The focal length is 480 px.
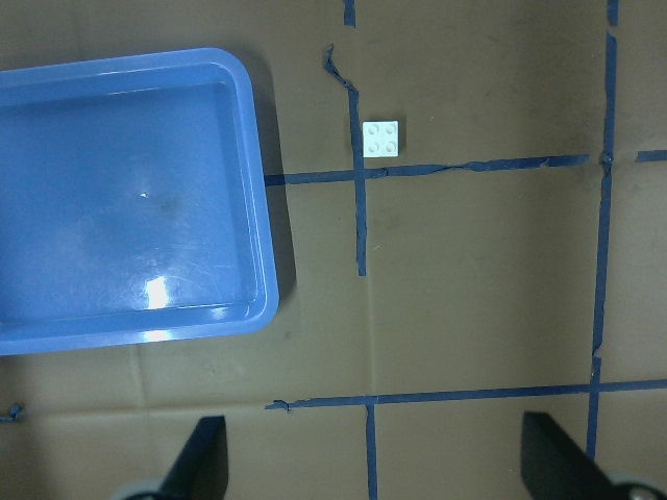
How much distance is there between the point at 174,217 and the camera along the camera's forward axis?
18.81 inches

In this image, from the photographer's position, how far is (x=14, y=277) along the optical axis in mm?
494

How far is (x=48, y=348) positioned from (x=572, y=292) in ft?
1.74

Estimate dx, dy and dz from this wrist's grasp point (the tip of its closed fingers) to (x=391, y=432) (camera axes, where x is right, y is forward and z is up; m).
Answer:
(0.045, 0.364, -0.143)

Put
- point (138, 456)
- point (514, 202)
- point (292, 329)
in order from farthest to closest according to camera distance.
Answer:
1. point (138, 456)
2. point (292, 329)
3. point (514, 202)

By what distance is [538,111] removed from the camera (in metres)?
0.45

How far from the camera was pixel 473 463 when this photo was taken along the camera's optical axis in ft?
1.74

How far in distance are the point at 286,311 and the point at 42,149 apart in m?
0.29

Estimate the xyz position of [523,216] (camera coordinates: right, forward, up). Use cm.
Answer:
(18.1, 47.3, 3.0)

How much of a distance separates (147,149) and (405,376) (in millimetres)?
348

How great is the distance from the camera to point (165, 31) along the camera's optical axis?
1.455 feet

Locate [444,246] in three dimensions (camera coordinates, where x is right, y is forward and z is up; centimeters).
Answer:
(10.4, 48.1, 0.0)

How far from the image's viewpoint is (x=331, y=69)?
448 millimetres

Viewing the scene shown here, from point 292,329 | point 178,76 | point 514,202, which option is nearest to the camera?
point 178,76

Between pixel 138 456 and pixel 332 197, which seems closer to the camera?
pixel 332 197

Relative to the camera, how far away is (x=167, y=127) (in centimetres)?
46.0

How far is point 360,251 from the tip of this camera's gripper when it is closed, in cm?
32.9

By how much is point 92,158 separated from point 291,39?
0.735 ft

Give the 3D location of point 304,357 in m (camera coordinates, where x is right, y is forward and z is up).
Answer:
(-0.037, 0.507, -0.117)

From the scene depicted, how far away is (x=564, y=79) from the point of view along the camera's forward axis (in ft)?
1.47

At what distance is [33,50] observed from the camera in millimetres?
450

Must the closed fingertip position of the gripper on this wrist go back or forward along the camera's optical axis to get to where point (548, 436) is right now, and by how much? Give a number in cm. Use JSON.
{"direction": "back", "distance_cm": 3.2}

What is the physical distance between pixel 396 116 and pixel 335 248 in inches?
5.55

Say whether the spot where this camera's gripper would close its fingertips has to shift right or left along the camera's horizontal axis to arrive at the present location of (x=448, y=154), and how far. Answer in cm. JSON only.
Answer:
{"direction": "right", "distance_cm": 9.4}

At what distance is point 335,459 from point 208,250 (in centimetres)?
26.8

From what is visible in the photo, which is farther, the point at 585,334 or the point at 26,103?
the point at 585,334

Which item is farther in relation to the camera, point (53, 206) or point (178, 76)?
point (53, 206)
